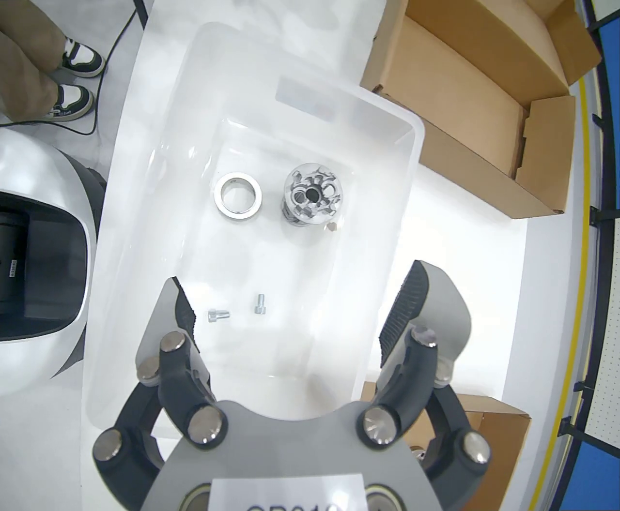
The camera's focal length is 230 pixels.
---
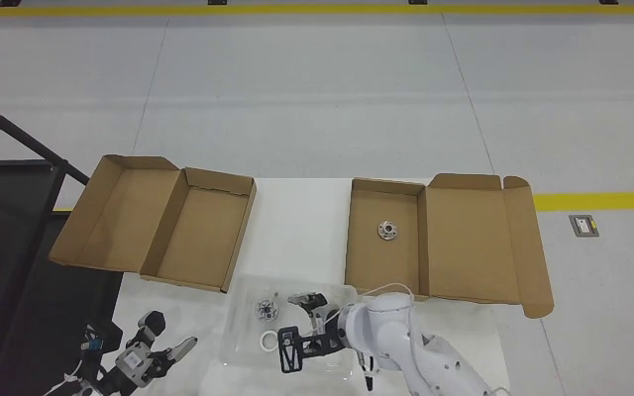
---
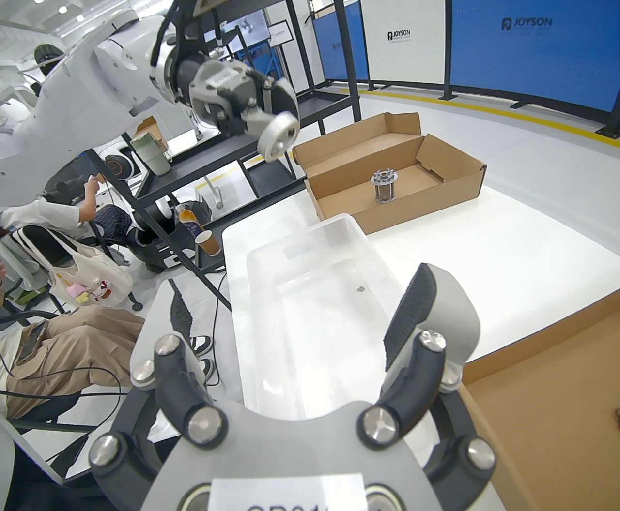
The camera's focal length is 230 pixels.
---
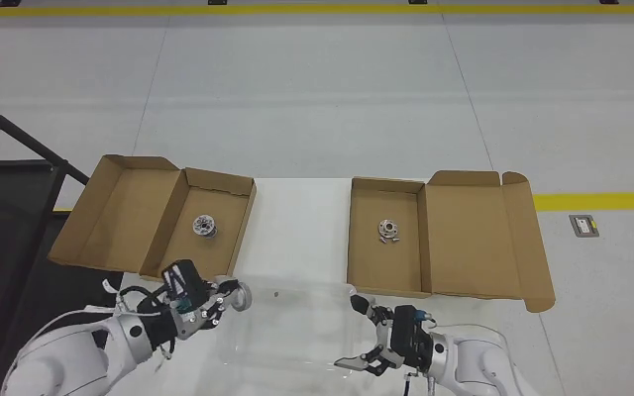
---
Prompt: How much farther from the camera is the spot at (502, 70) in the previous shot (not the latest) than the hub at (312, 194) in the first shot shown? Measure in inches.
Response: 56.8

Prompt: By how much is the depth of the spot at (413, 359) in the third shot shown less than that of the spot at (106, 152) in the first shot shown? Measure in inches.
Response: 26.1

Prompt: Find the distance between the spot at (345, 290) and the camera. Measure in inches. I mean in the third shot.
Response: 16.0

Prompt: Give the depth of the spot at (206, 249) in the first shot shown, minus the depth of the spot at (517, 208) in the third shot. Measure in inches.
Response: -6.2

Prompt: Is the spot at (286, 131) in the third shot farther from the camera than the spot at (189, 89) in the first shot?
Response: yes

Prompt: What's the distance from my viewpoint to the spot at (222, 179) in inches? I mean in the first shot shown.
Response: 9.5

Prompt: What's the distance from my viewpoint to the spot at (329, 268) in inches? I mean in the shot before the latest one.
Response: 17.8

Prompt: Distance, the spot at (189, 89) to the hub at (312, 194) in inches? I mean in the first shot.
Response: 5.2

